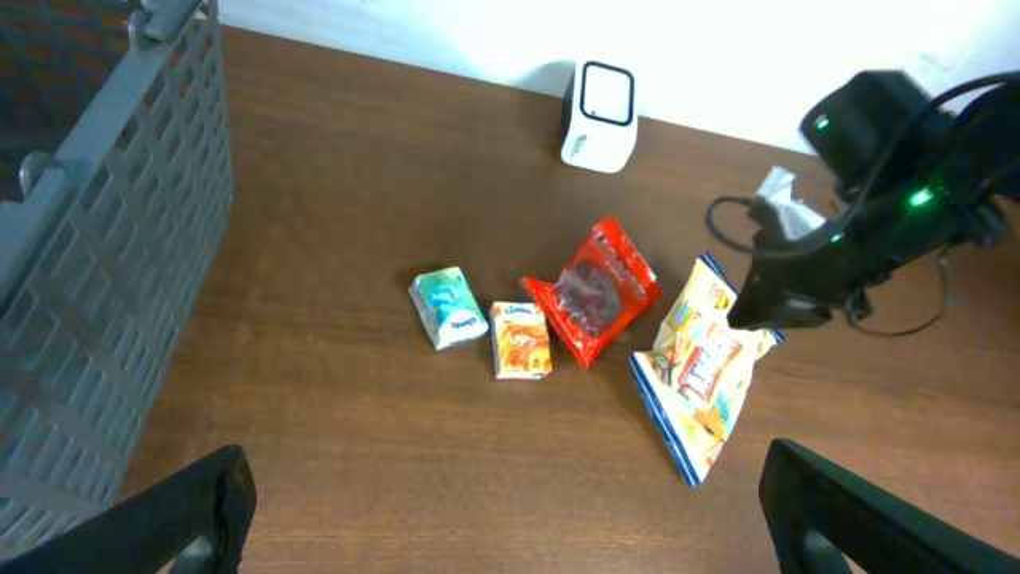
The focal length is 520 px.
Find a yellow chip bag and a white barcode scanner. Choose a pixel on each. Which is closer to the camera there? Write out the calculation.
Yellow chip bag: at (692, 373), depth ~ 52.6 cm
White barcode scanner: at (600, 114), depth ~ 65.3 cm
Depths: 52.6 < 65.3
Closer: yellow chip bag
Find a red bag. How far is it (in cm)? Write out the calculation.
Location: (603, 292)
Edges: (572, 258), (624, 327)
Span in pixels = sqrt((624 - 572)**2 + (327 - 258)**2) = 86 px
Physical span ~ 9.6 cm
Distance from the camera = focal length * physical span / span in pixels = 520 * 9.6 / 86 = 58.0 cm
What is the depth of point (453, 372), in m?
0.497
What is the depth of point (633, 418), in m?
0.523
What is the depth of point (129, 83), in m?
0.240
